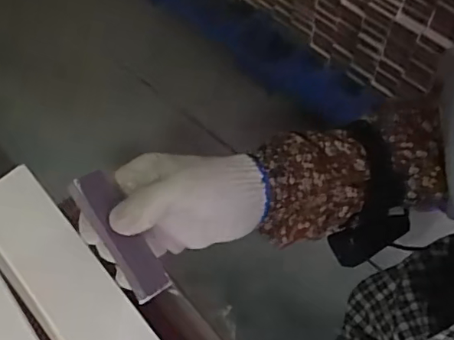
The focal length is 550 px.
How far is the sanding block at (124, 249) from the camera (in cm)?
38.5
